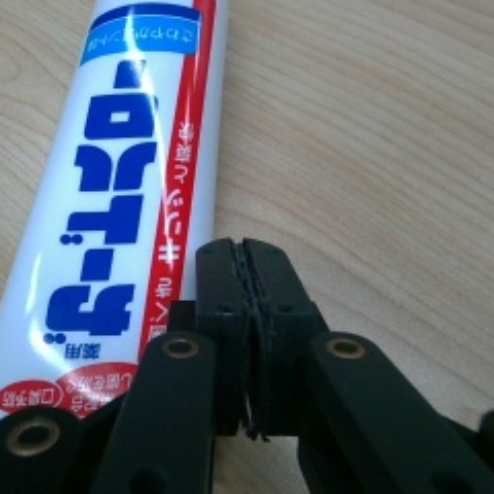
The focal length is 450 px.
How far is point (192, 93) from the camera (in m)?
0.115
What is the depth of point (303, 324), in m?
0.073
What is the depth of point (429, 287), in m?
0.123
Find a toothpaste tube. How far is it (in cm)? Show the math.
Pixel: (118, 223)
Endpoints: (37, 198), (193, 251)
Span in the image = sqrt((193 - 37)**2 + (251 - 198)**2) = 165 px
Actual span ~ 4.1 cm
Depth = focal length * actual span / span in the image = 450 * 4.1 / 165 = 11.2 cm
